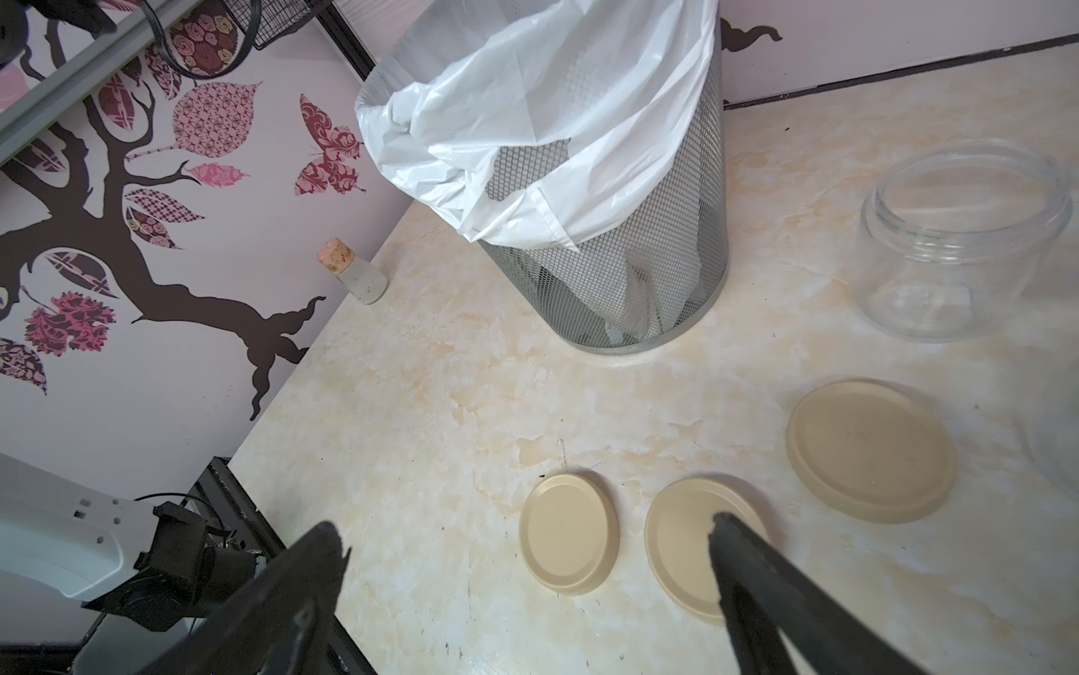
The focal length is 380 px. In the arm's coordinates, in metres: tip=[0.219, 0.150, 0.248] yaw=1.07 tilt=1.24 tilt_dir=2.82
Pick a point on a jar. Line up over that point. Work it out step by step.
Jar: pixel (968, 212)
Where the gripper would land: (694, 634)
Error right in the image ≈ 0.231 m
Error up in the image ≈ 0.181 m
Image right, in the arm's axes = (cos(yaw), sin(yaw)) = (cos(1.07), sin(1.07)) = (0.480, 0.877)
Image up, in the arm's axes = (-sin(yaw), cos(yaw)) = (-0.877, 0.480)
Move = error right * image right + error up * image up = 0.231 * (0.480, 0.877) + 0.181 * (-0.877, 0.480) = (-0.048, 0.289) m
New position = tip + move = (0.219, 0.150) + (-0.048, 0.289) = (0.171, 0.439) m
Length of the move = sqrt((-0.048)^2 + 0.289^2) = 0.293 m
Lined up already (within 0.02 m)? 0.293 >= 0.02, so no
